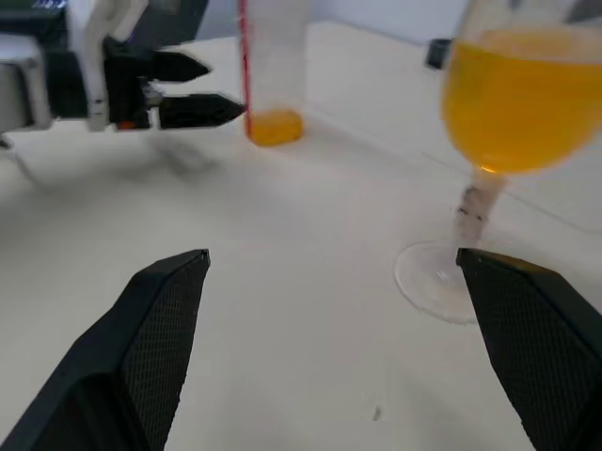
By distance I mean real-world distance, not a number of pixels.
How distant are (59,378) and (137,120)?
0.292 m

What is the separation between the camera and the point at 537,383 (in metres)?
0.070

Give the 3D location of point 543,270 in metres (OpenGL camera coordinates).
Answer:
(0.052, -0.009, -0.078)

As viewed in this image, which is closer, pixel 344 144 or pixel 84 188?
pixel 84 188

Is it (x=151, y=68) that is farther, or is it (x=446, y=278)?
(x=151, y=68)

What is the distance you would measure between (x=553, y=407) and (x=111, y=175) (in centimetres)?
32.8

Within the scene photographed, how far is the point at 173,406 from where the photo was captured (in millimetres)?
75

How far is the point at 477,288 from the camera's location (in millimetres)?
94

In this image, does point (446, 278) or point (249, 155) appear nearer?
point (446, 278)

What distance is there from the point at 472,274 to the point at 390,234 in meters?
0.169

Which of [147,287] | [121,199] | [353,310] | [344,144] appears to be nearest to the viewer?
[147,287]

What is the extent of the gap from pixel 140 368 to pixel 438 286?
20.1 centimetres

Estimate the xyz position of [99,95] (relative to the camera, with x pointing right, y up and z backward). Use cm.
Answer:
(-15.0, 10.0, -27.2)

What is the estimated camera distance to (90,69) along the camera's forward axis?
0.259 m

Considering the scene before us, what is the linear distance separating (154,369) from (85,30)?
26.2cm

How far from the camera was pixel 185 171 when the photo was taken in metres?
0.321

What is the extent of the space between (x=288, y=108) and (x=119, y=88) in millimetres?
152

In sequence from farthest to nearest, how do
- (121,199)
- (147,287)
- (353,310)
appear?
1. (121,199)
2. (353,310)
3. (147,287)

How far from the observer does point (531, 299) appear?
0.237 ft

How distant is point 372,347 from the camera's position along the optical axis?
0.193 meters

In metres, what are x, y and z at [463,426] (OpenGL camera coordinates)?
(0.071, -0.086, -0.160)

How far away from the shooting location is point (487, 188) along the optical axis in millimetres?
192

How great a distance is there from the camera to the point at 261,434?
0.153 meters
